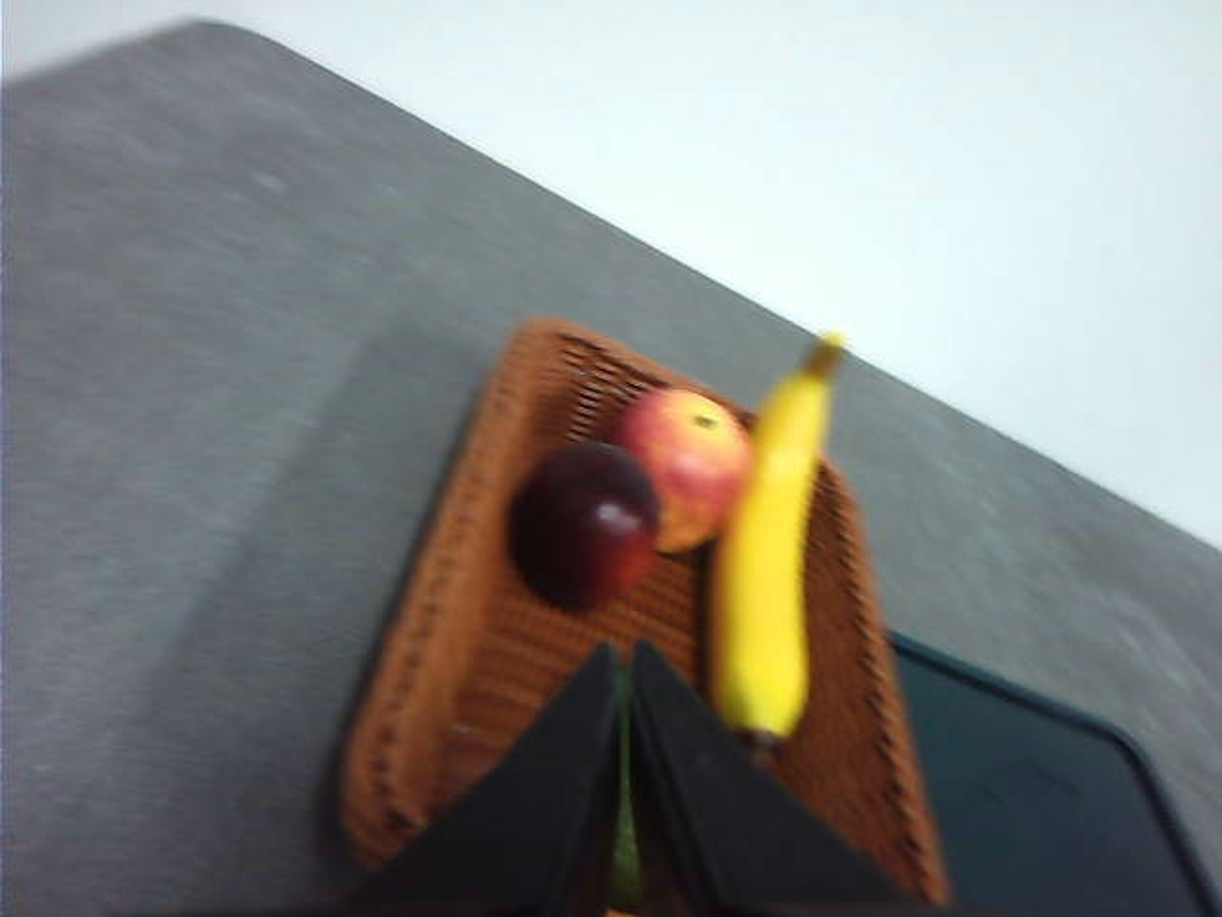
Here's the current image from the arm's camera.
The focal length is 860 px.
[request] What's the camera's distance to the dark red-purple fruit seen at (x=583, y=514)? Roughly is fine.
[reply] ~33 cm
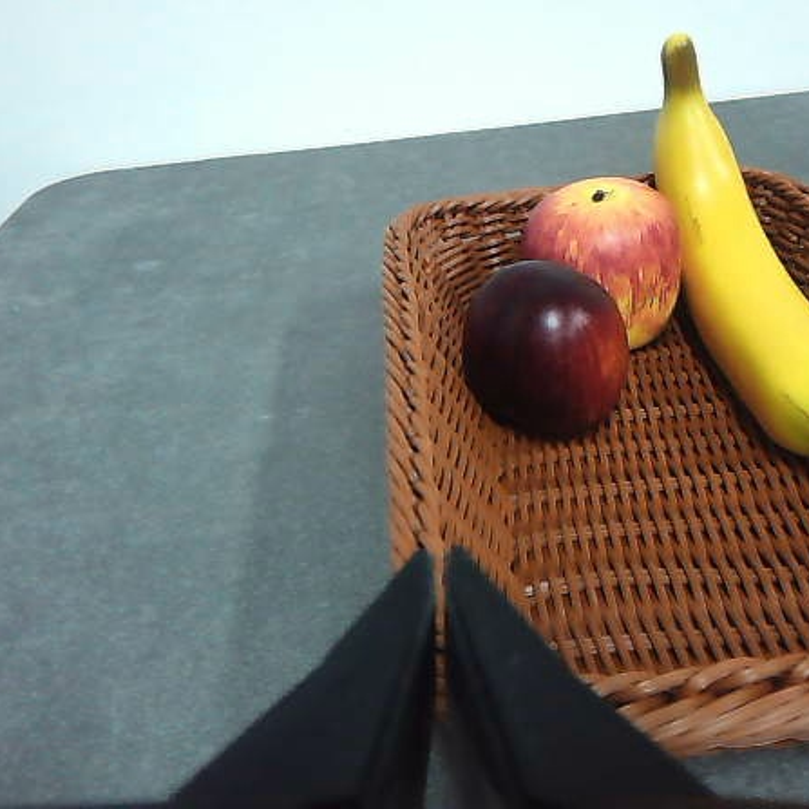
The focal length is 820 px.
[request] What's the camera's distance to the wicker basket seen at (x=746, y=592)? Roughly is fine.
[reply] ~25 cm
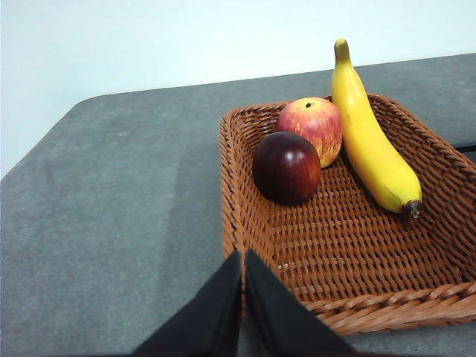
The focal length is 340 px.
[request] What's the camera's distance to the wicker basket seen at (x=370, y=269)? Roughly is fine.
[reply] ~25 cm
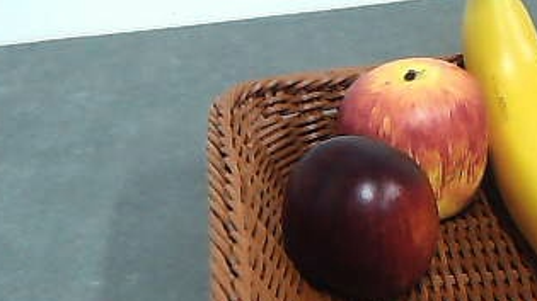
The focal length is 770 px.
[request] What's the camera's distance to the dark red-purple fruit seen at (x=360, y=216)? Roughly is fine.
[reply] ~29 cm
